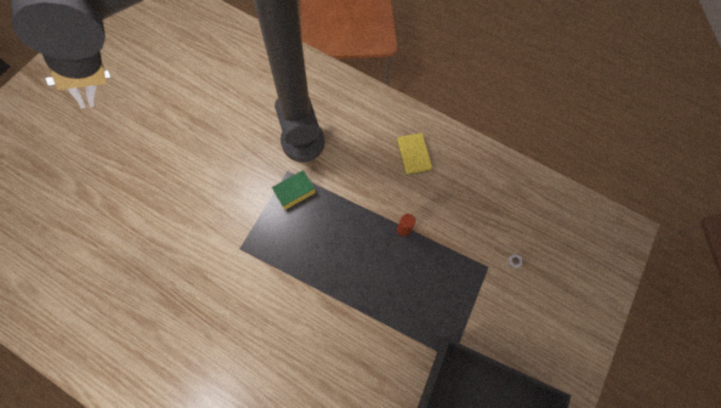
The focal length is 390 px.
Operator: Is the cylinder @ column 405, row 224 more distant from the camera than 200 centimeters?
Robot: No.
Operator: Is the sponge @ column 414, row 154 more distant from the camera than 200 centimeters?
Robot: No.
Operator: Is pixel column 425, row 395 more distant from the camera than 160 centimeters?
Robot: No.
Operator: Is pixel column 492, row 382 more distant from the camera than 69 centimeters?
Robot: Yes.
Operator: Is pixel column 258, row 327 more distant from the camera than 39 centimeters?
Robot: Yes.
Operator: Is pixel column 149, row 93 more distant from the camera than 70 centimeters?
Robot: Yes.
